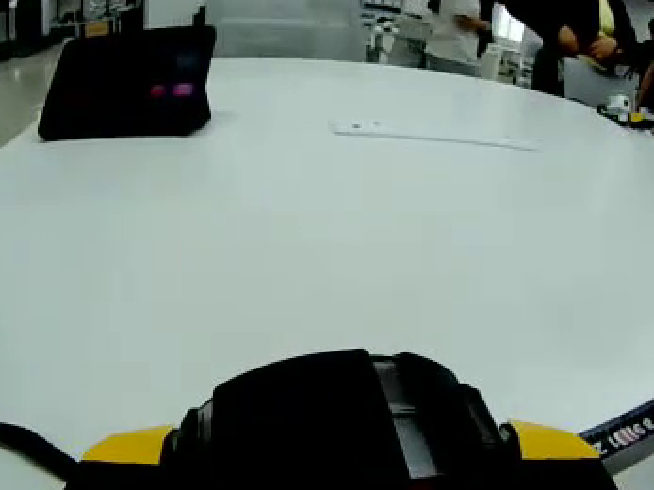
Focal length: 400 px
Out of point [453, 342] and point [51, 245], closest to the camera is point [453, 342].
Point [147, 195] lies at roughly 31 cm from the camera.
The real-world distance between point [225, 38] and point [453, 342] is approximately 104 cm.
